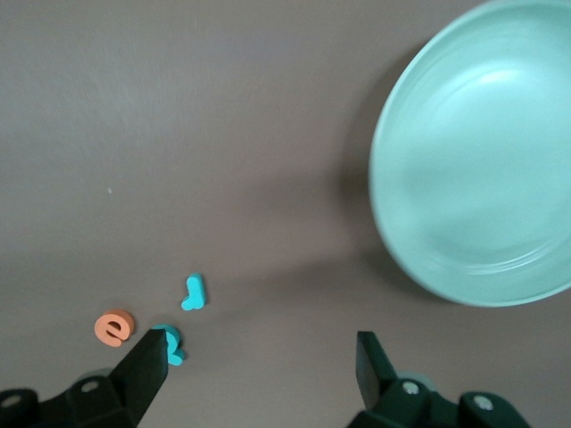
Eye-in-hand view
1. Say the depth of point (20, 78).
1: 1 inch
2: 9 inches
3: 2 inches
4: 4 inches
2: 9 inches
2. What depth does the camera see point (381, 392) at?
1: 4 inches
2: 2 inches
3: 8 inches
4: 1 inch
1: 4 inches
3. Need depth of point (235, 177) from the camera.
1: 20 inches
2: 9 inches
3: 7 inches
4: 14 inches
2: 9 inches
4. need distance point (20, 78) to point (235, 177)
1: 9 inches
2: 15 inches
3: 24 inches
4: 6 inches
4: 6 inches
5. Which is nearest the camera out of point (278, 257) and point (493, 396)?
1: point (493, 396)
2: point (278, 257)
1: point (493, 396)
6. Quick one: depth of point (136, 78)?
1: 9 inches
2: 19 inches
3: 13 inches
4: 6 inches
1: 9 inches
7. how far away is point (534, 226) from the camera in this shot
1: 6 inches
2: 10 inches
2: 10 inches
